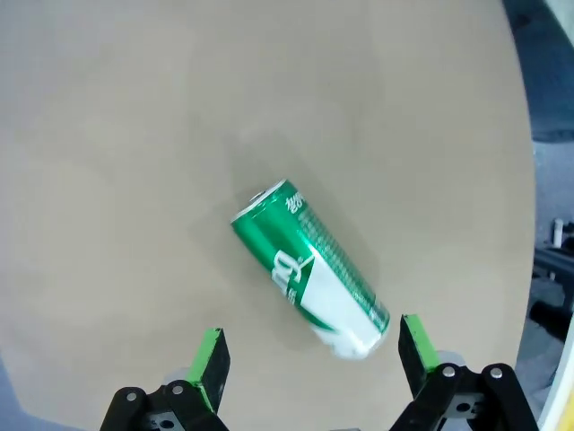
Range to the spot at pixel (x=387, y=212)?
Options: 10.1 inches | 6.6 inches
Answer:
10.1 inches
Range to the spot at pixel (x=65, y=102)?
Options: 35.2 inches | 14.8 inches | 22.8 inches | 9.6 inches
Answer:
9.6 inches
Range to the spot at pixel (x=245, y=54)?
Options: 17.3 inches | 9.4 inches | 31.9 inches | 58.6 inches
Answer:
9.4 inches
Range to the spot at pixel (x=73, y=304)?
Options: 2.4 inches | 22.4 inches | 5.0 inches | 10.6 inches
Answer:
10.6 inches
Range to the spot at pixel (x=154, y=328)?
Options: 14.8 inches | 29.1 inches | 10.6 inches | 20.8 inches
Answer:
10.6 inches
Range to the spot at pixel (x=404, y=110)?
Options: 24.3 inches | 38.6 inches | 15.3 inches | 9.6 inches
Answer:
9.6 inches
